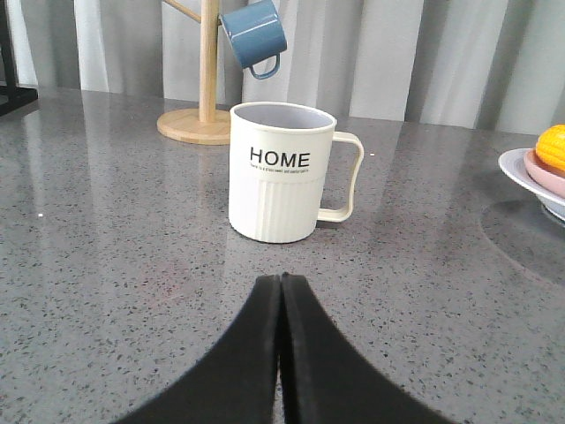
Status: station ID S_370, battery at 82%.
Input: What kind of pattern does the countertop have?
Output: Speckled
Input: Which has more distance from the camera: the point at (294, 394) or the plate located at (531, 181)? Answer in JSON.
Output: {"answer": "plate located at (531, 181)"}
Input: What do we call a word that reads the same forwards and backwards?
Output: It is called a palindrome.
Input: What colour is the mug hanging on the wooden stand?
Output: Blue
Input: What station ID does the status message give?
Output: S_370
Input: Checking: how far is the plate located at (531, 181) from the cup located at (281, 172) in cm? Answer in JSON.
Output: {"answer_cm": 28.2}
Input: please estimate depth for the cup located at (281, 172)
(Unit: cm) Answer in JSON.
Output: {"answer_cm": 32.0}
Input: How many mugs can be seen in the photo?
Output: There are two mugs.
